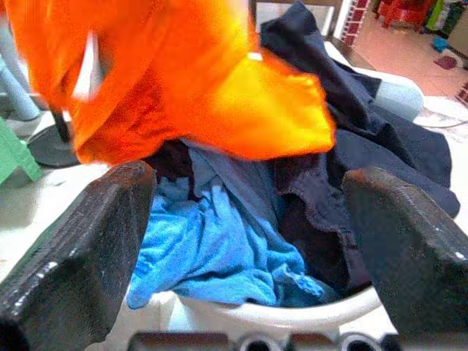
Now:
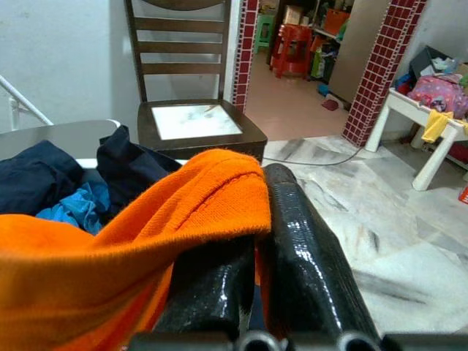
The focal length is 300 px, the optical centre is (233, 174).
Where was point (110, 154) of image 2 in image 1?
[279, 28]
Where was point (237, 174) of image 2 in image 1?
moved
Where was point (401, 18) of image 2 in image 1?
out of view
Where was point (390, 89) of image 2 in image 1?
out of view
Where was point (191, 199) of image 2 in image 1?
moved
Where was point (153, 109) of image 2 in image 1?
hidden
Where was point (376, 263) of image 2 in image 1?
out of view
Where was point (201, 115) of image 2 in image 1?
hidden
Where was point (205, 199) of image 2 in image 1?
moved
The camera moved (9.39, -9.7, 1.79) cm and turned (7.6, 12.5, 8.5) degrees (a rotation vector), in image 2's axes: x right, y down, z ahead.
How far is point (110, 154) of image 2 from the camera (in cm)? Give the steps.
Same point in image 1: (279, 28)
Lens distortion: small
With the camera's turn undone = (279, 28) rotated by (-7.6, -12.5, -8.5) degrees = (195, 75)
Parallax in x = 195 - 110 = 85 px
Pixels from centre = 195 - 233 = -38 px
Depth = (focal length * move right - pixels from centre * move ahead) / parallax = (300 * 9.39 - (-38) * 1.79) / 85 = (2817 - (-68.02)) / 85 = 2885.02 / 85 = 33.9 cm
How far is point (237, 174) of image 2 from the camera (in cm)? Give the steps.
Same point in image 1: it moved, so can't triangulate
Depth ≈ 6.9 cm
